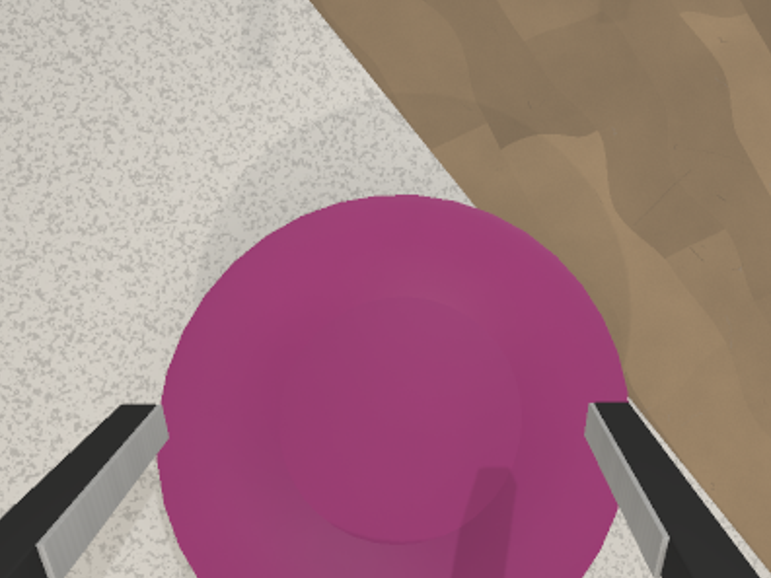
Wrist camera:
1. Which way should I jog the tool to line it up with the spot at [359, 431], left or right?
left
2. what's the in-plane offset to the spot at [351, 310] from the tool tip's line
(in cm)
1.4 left, 0.3 up
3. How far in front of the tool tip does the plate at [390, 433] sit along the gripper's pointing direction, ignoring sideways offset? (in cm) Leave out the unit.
3.9
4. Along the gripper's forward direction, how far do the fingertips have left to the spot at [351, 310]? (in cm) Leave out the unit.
5.6
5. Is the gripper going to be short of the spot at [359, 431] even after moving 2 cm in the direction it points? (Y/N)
Y
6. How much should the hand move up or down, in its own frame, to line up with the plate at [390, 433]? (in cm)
3.3 down
